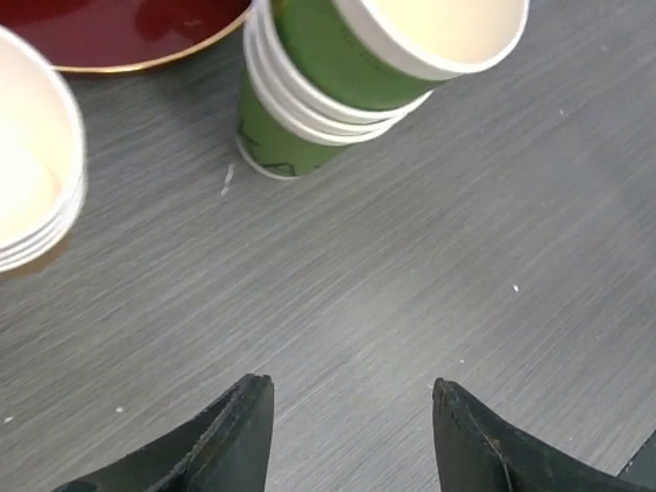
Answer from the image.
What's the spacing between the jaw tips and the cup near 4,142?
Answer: 204 millimeters
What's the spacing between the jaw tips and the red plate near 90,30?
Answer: 305 millimeters
